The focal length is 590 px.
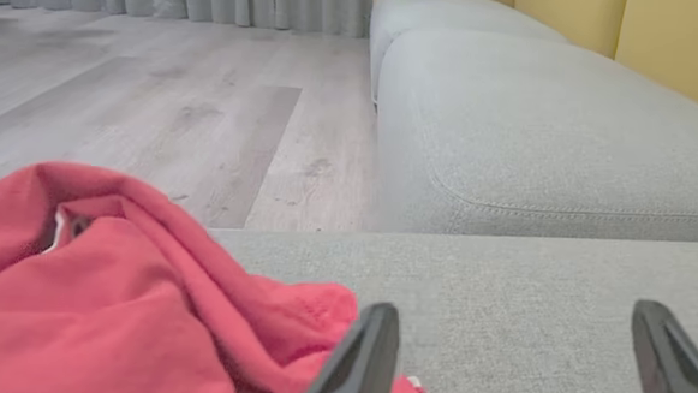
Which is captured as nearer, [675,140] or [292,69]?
[675,140]

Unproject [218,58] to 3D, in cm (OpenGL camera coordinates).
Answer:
(-51.4, 56.2, -276.5)

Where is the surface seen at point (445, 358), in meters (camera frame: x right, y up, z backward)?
(0.039, -0.069, -0.244)

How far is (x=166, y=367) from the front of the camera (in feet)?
0.578

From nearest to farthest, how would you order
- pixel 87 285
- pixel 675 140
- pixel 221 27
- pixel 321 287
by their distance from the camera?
pixel 87 285, pixel 321 287, pixel 675 140, pixel 221 27

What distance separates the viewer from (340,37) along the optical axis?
3.449 metres

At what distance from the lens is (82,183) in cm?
24.1

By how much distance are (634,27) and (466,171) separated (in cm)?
108.4

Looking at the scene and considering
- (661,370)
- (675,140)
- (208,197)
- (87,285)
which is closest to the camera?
(661,370)

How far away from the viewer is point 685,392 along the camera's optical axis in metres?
0.070

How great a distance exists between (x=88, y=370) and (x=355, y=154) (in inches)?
59.80

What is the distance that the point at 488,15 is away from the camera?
6.118 ft

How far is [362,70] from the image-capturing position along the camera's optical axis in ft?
8.901

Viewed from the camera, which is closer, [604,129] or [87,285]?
[87,285]

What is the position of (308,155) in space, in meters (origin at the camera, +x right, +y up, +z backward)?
(-0.098, 0.103, -1.657)

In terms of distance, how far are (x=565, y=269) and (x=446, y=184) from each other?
0.267 metres

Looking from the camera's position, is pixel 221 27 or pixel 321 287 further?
pixel 221 27

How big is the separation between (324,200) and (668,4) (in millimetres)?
886

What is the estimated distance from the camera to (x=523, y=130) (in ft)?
2.169

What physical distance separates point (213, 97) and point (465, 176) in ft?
5.451

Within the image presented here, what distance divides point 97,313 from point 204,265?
4.3cm

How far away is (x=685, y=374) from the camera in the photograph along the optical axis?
0.074 m

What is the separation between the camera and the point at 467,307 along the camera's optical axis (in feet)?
0.935
